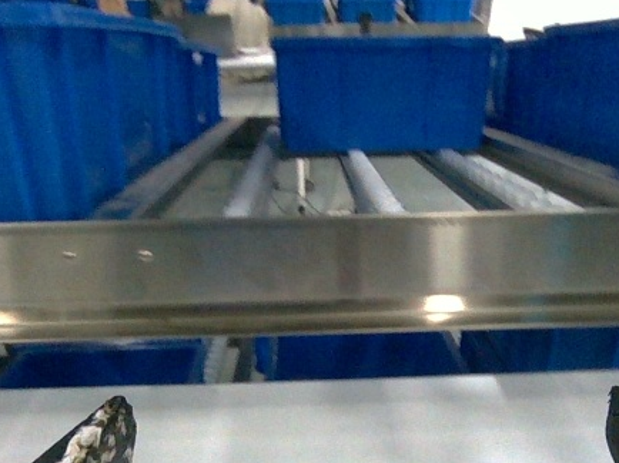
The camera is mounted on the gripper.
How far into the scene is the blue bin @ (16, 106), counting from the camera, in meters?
0.415

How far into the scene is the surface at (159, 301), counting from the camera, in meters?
0.451

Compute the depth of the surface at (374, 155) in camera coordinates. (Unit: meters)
0.939

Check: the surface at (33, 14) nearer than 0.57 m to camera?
Yes.

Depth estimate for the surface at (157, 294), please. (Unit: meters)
0.449

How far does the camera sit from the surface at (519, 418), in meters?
0.475

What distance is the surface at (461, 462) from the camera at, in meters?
0.434

